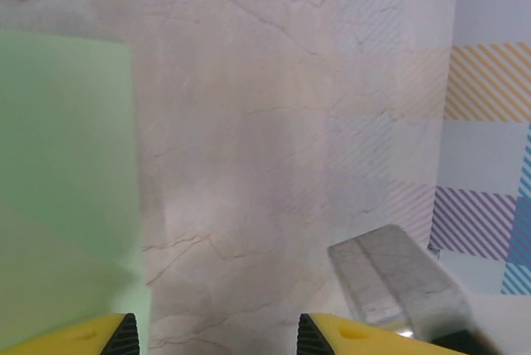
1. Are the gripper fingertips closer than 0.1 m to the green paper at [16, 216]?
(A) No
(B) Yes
B
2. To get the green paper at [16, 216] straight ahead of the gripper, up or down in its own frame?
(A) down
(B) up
B
